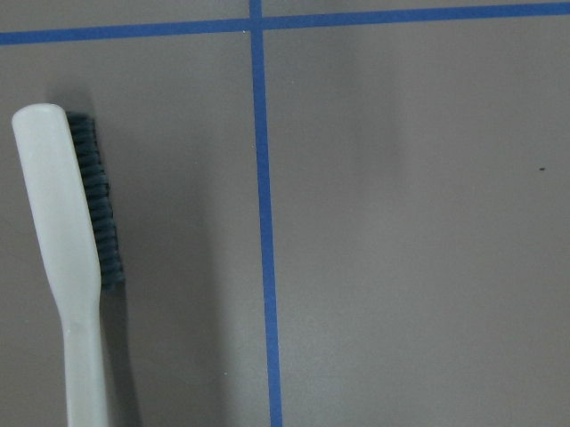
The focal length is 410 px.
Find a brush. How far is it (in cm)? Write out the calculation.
Pixel: (64, 173)
Edge pixels: (45, 270), (119, 256)
Span in pixels = √((119 - 45)² + (270 - 256)²) = 75 px
Actual span ≈ 5.6 cm
Depth = focal length × actual span / span in pixels = 410 × 5.6 / 75 = 30.6 cm
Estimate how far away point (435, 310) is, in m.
0.343
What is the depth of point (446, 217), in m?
0.340
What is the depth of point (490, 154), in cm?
33.8
